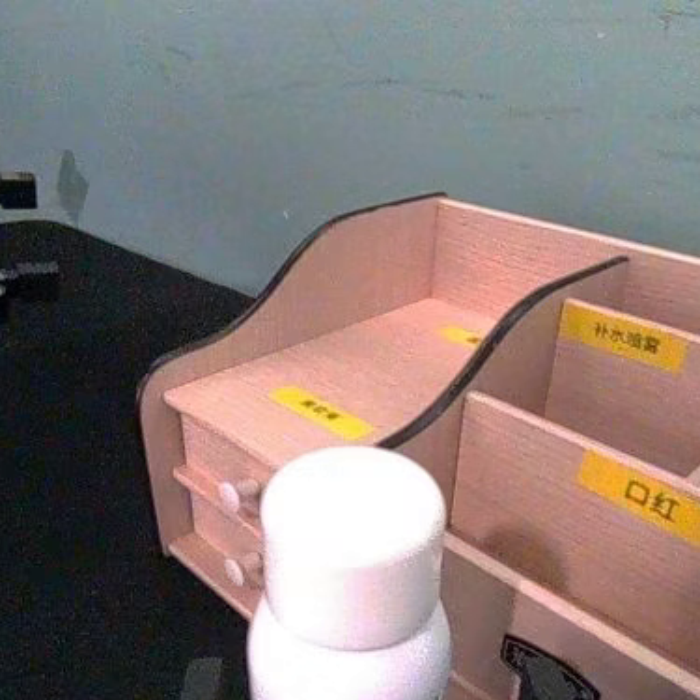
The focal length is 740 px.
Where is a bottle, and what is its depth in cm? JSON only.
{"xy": [350, 635], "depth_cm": 13.5}
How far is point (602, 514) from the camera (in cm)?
23.7
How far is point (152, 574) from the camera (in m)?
0.332
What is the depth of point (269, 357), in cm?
33.6
